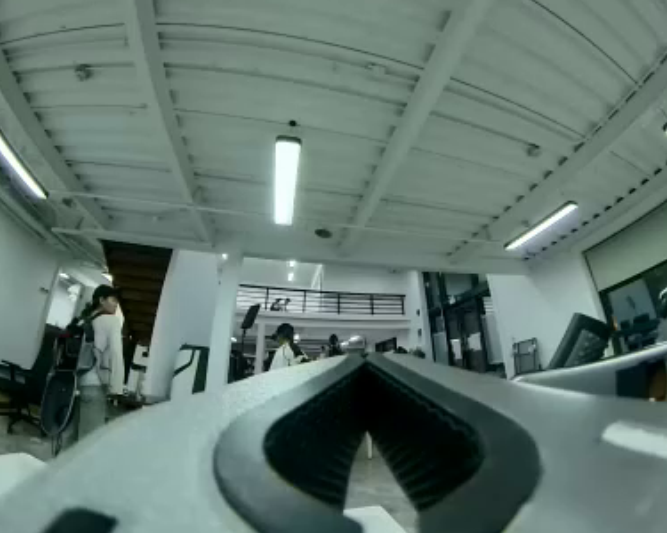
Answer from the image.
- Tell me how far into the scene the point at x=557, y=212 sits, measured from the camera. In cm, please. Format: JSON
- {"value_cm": 245.7}
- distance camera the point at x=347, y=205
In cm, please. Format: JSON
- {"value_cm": 305.0}
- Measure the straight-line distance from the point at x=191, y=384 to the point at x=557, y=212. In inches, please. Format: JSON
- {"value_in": 195.9}
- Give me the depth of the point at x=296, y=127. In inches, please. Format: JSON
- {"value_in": 79.0}
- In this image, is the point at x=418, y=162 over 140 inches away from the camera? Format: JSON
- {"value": false}
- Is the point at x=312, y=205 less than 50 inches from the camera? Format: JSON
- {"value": false}
